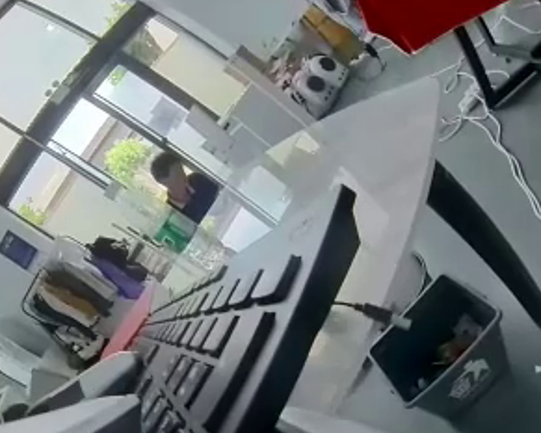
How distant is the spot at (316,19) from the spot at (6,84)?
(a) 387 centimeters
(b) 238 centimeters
a

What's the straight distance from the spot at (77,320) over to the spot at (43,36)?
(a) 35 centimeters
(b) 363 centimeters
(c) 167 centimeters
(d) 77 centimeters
b

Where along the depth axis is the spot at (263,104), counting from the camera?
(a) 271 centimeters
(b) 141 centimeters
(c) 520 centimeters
a

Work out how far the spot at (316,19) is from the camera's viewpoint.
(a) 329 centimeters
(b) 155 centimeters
a

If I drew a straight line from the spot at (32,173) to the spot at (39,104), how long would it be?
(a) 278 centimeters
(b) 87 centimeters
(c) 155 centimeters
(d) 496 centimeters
b

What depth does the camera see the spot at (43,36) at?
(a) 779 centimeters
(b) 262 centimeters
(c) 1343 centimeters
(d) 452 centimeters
b

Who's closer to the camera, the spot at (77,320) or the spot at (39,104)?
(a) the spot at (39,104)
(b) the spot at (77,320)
b

